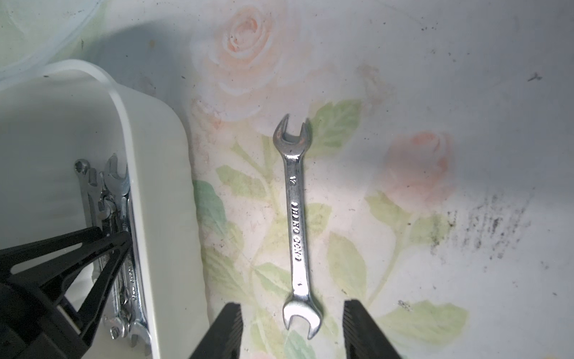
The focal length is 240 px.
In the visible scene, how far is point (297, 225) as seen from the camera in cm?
17.9

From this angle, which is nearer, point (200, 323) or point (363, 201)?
point (363, 201)

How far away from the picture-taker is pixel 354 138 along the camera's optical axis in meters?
0.165

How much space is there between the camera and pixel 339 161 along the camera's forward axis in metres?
0.170

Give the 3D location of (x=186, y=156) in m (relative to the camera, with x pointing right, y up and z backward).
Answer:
(-0.081, 0.018, -0.195)

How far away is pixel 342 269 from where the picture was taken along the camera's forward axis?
0.177 metres

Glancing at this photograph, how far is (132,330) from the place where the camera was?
0.243 meters

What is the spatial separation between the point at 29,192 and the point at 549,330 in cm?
39.8

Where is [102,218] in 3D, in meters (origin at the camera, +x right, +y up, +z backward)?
(-0.182, -0.035, -0.237)

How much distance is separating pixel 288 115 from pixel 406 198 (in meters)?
0.096

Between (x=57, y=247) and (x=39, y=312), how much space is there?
0.065 metres

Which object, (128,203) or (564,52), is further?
(128,203)

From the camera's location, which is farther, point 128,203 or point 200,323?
point 128,203

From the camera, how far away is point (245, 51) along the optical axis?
0.182 m

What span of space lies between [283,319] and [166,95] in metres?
0.198

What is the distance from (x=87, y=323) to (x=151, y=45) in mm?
205

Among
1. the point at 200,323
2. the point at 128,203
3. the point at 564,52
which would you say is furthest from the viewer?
the point at 128,203

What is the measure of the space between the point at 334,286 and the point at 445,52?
0.528 ft

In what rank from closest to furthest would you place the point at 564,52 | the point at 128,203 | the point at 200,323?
the point at 564,52, the point at 200,323, the point at 128,203

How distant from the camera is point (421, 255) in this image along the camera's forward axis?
16.0 cm

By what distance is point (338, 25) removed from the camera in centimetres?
16.2

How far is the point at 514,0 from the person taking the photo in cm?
13.4

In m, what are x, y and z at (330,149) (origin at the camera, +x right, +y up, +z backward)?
(0.031, 0.020, -0.171)
